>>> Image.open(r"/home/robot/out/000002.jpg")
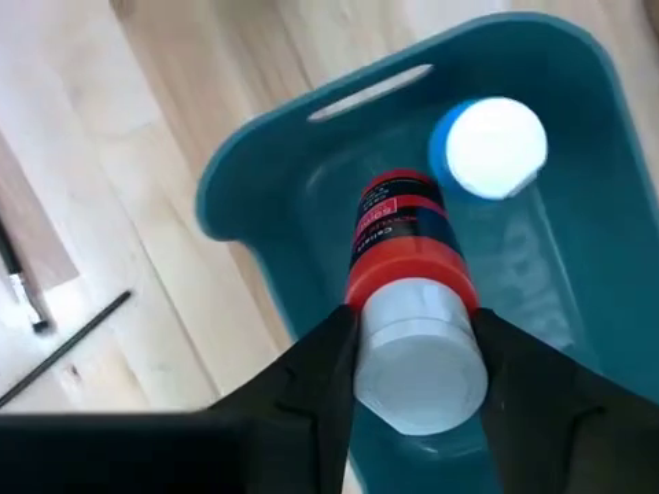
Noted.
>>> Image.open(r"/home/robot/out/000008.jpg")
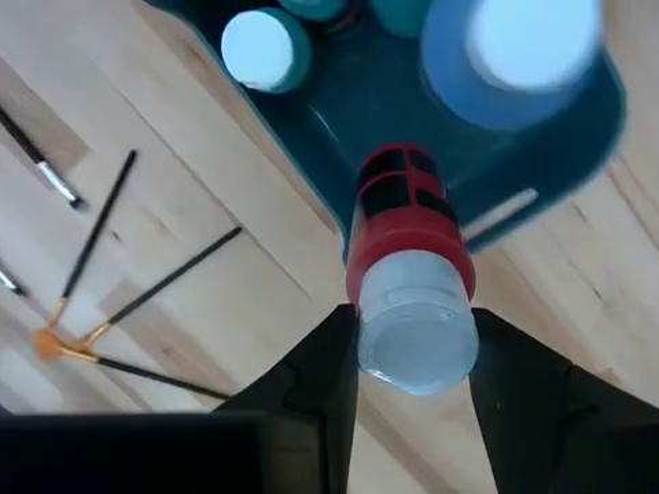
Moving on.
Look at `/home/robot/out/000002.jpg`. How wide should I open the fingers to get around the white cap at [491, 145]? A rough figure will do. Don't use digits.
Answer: Twenty-five millimetres
